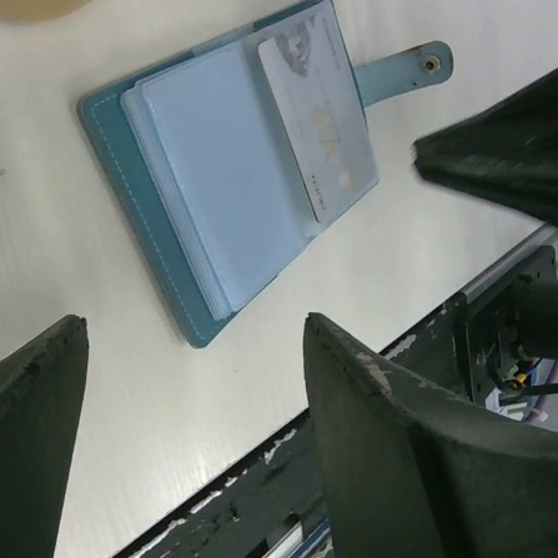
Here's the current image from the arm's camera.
The axial distance from the jaws to the white credit card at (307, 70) is 14.0 cm.
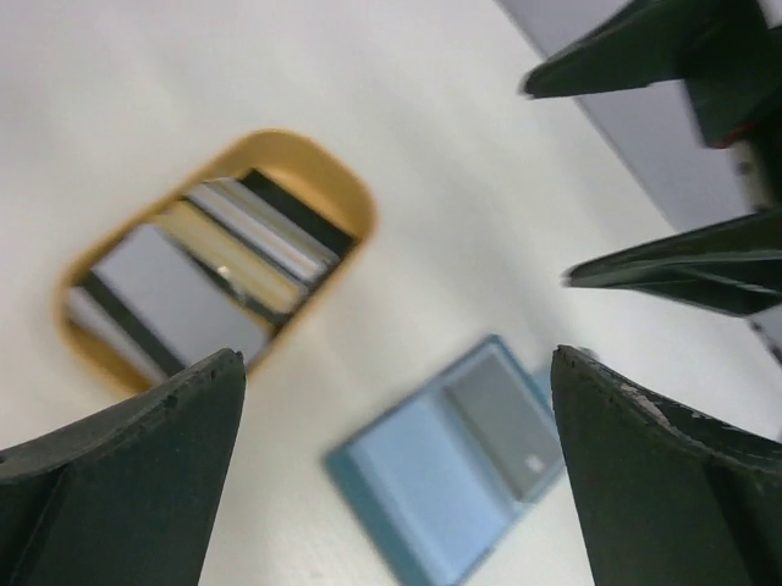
The axial distance from the jaws to the wooden tray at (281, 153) is 21.6 cm.
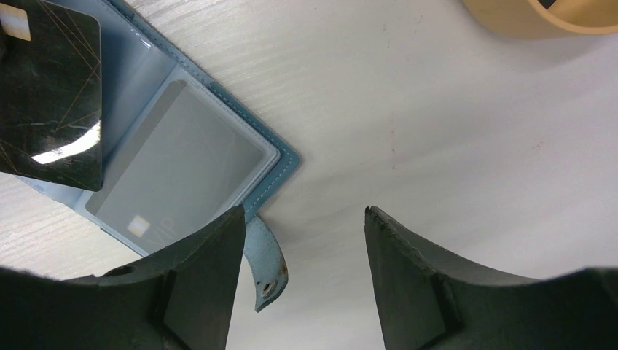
The axial distance from the jaws to the black VIP credit card at (50, 65) is 3.0 cm.
